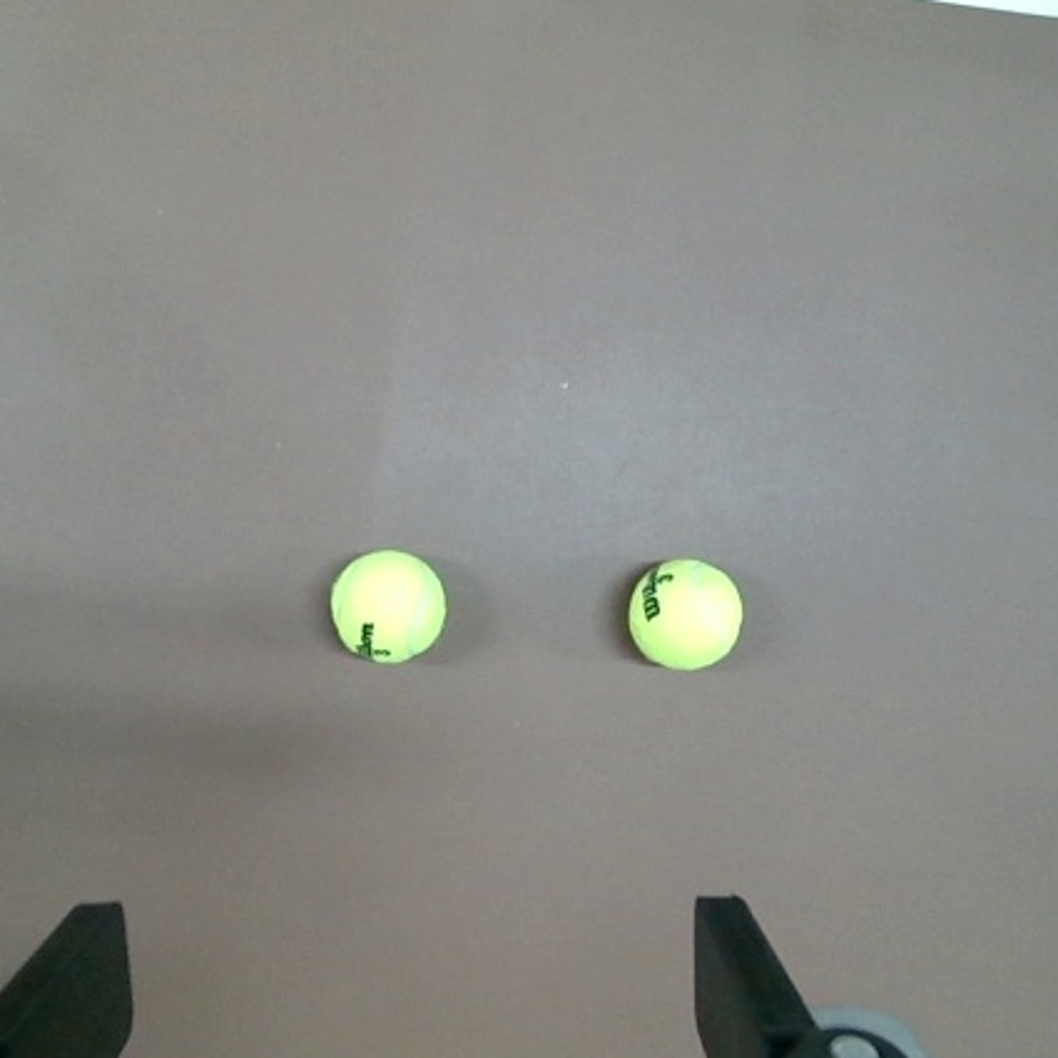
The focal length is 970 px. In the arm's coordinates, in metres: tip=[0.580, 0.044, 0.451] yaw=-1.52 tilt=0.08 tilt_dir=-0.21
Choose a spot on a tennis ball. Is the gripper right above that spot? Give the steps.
Tennis ball: at (389, 606)
Going straight down, the gripper lands at: (438, 638)
Offset right in the image ~ -0.027 m
Offset up in the image ~ 0.020 m
Image right, in the arm's axes = (cos(yaw), sin(yaw)) = (cos(-1.52), sin(-1.52)) = (0.051, -0.999)
Image up, in the arm's axes = (-sin(yaw), cos(yaw)) = (0.999, 0.051)
Move = offset right * image right + offset up * image up = -0.027 * (0.051, -0.999) + 0.020 * (0.999, 0.051) = (0.019, 0.028) m
New position = tip + move = (0.580, 0.044) + (0.019, 0.028) = (0.599, 0.072) m
Distance to move = sqrt(0.019**2 + 0.028**2) = 0.034 m
Lined up (within 0.02 m)? 0.034 >= 0.02, so no
